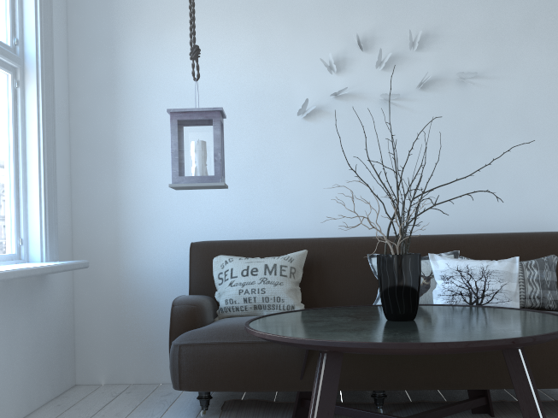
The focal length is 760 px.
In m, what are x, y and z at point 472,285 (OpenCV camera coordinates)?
(0.96, 0.38, 3.77)

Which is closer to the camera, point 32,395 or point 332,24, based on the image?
point 32,395

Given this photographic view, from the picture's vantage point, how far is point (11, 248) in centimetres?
379

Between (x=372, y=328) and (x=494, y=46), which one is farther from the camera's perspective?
(x=494, y=46)

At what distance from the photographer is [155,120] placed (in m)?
4.48

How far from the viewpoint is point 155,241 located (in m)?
4.46

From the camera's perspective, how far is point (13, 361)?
3568mm

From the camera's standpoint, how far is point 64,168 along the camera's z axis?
439cm

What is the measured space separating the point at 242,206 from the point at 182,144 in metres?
1.38

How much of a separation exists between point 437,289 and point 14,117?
7.59 feet

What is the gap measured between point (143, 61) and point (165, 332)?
1.61 meters

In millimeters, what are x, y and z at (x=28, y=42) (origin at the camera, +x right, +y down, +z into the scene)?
(-1292, -859, 3897)

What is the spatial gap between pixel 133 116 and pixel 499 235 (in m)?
2.20

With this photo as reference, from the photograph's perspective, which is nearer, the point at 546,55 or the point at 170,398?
the point at 170,398

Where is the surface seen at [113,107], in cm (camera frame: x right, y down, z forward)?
(-99, -60, 450)

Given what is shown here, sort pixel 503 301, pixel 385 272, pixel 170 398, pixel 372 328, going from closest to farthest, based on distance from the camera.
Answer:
pixel 372 328, pixel 385 272, pixel 503 301, pixel 170 398

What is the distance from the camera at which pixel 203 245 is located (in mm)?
4220

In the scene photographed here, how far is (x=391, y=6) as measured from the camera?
14.5ft

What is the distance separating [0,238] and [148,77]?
4.51ft

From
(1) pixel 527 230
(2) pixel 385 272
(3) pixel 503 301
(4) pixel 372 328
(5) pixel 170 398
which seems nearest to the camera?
(4) pixel 372 328

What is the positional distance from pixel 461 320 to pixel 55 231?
2190 mm

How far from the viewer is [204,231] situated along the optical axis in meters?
4.45

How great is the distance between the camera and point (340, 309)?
3605mm
